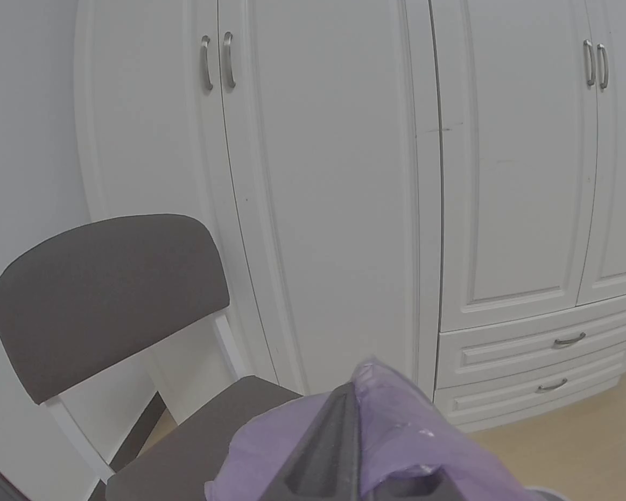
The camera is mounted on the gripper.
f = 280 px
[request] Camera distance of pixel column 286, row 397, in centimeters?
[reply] Somewhere near 49.6 cm.
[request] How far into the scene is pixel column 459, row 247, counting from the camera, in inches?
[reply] 20.3 in from the camera.
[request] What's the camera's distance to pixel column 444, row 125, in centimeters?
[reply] Pixel column 444, row 125 sits about 44.6 cm away.
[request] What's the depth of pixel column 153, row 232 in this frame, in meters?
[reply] 0.438 m from the camera.
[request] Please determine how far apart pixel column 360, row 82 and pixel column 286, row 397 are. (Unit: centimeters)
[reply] About 59.5 cm apart.
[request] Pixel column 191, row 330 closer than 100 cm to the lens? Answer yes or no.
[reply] Yes.
